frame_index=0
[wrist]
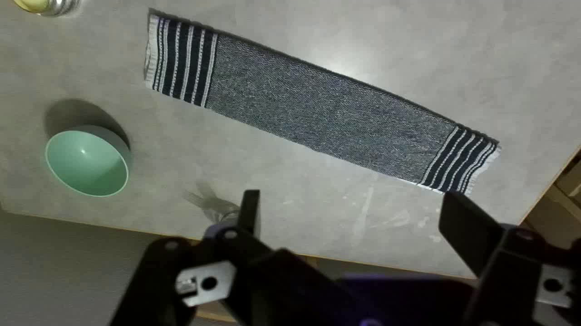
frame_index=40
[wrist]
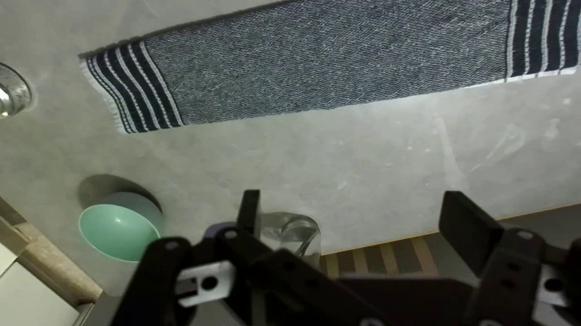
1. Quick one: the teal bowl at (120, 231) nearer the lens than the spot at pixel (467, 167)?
Nope
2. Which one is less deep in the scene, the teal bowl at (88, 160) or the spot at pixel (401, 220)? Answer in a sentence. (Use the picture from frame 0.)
In the depth comparison of the teal bowl at (88, 160) and the spot at pixel (401, 220), the closer one is the teal bowl at (88, 160).
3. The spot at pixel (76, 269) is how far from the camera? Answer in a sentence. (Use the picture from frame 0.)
The range from the camera to the spot at pixel (76, 269) is 75.9 cm.
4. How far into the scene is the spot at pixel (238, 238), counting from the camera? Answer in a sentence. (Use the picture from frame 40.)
The spot at pixel (238, 238) sits 11.3 cm from the camera.
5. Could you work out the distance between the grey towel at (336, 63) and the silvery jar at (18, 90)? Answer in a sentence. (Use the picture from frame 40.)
The grey towel at (336, 63) and the silvery jar at (18, 90) sit about 49.0 cm from each other.
